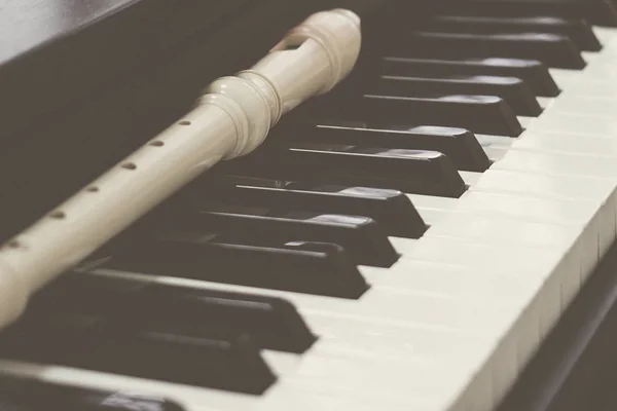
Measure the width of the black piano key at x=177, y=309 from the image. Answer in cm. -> 1 cm
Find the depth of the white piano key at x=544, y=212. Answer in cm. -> 52 cm
